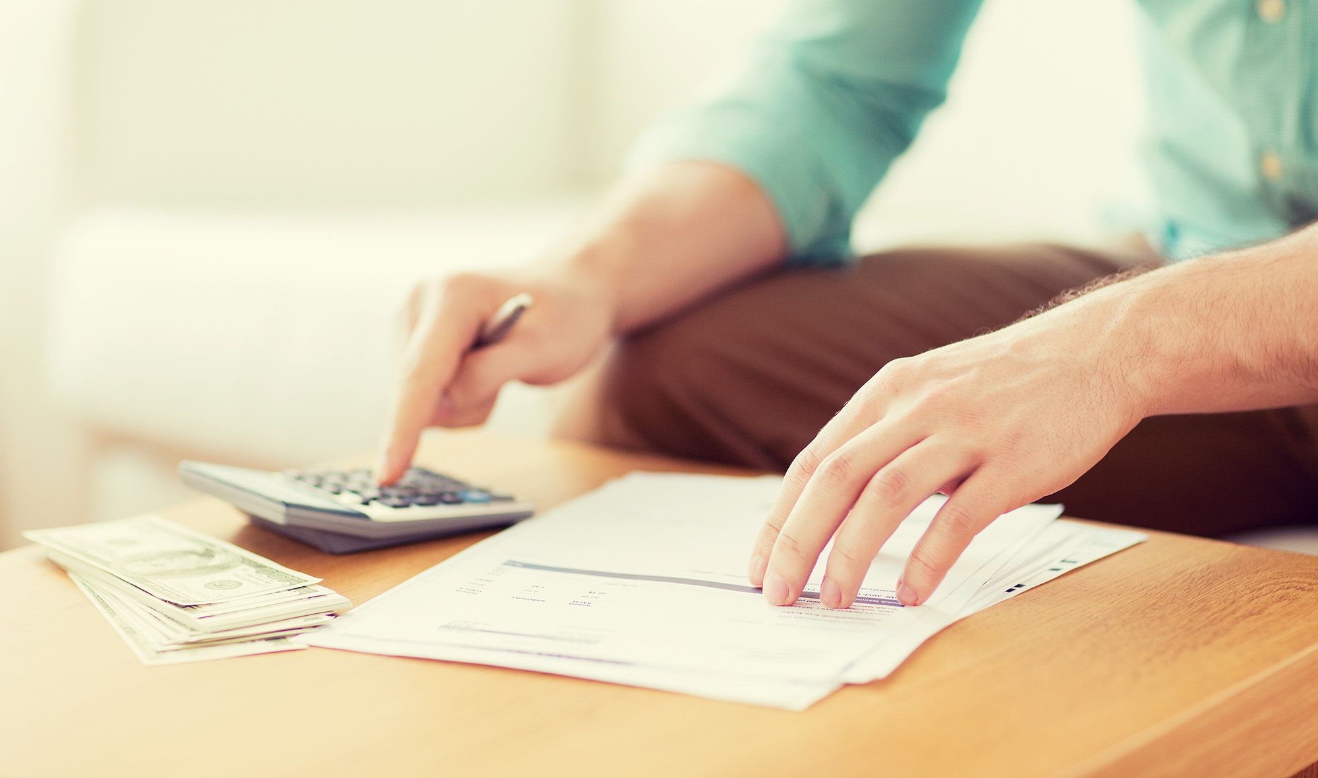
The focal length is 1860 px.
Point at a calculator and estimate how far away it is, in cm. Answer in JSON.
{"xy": [356, 504], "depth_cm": 87.3}
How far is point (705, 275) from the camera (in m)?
1.156
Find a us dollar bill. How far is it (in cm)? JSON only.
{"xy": [171, 560], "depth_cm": 81.6}
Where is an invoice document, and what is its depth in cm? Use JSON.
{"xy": [683, 595], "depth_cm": 77.8}
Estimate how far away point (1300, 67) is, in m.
1.157
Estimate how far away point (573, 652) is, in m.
0.720
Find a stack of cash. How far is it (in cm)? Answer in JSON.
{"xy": [187, 589], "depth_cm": 77.0}
